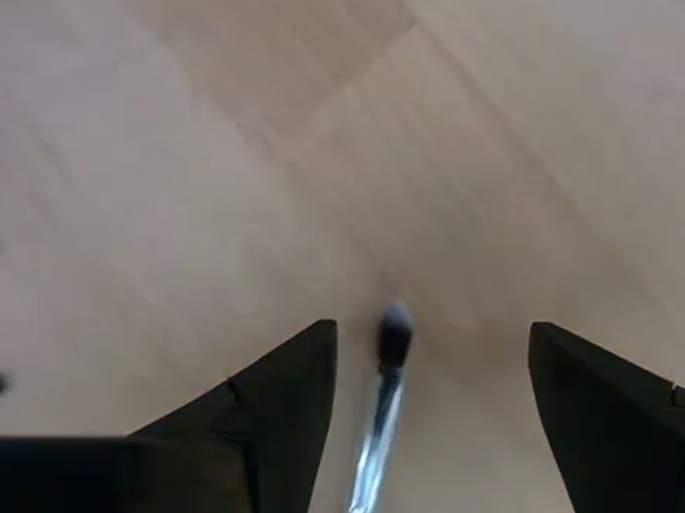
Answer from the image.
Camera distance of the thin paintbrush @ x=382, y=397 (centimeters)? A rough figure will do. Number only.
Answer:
12
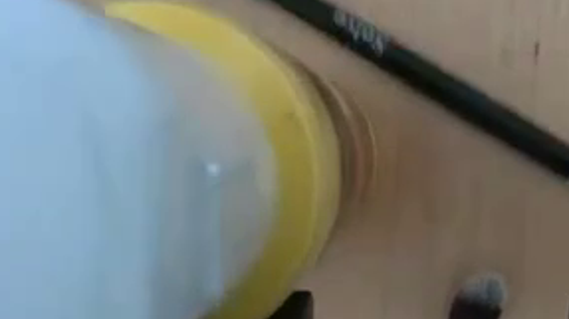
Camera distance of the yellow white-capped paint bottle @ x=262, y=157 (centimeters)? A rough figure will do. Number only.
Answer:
6
